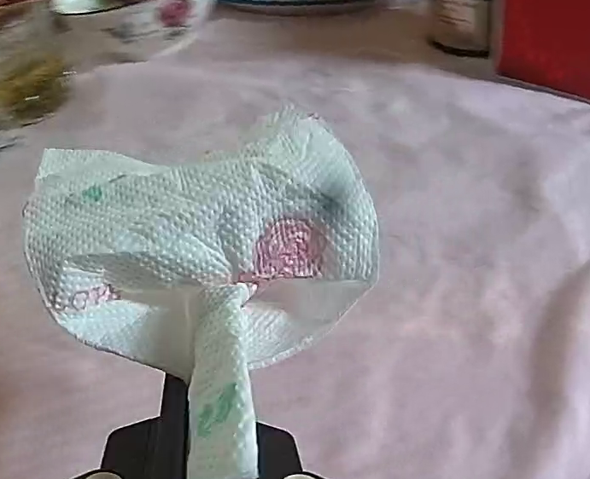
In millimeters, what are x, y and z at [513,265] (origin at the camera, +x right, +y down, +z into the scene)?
(103, 11, 232)

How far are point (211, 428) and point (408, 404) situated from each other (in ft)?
0.409

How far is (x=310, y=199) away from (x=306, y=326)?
1.18 inches

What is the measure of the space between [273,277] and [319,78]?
27.2 cm

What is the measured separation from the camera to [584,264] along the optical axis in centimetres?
22.7

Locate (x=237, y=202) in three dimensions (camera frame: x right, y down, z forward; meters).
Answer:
(-0.013, -0.008, 0.118)

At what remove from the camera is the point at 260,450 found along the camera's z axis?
3.35 inches

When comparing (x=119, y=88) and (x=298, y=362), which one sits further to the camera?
(x=119, y=88)

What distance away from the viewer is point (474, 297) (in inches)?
8.77

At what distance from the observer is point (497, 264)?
0.766ft

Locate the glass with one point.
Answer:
(26, 77)

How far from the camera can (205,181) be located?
12.1cm

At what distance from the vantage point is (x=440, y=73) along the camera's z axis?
352mm

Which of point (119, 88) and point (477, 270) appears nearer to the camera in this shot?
point (477, 270)

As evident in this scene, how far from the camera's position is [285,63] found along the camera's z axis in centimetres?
38.1

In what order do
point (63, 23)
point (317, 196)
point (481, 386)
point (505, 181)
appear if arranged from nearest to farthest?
point (317, 196) < point (481, 386) < point (505, 181) < point (63, 23)

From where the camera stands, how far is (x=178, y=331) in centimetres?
11.3

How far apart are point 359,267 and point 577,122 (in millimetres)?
262
